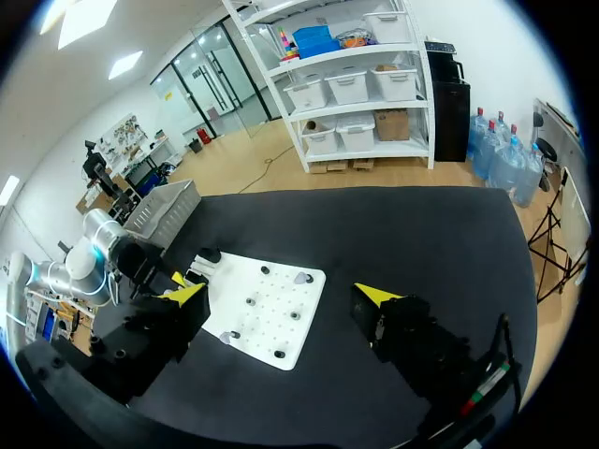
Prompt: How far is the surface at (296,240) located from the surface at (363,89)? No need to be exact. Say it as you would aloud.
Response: fifty inches

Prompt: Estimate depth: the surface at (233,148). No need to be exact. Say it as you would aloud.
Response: one hundred twenty-two inches

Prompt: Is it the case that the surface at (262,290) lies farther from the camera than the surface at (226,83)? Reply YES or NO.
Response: NO

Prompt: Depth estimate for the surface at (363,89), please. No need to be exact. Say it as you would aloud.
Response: forty-two inches

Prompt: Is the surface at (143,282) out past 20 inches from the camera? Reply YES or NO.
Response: NO

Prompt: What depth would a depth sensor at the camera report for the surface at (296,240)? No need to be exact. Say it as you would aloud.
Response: fourteen inches

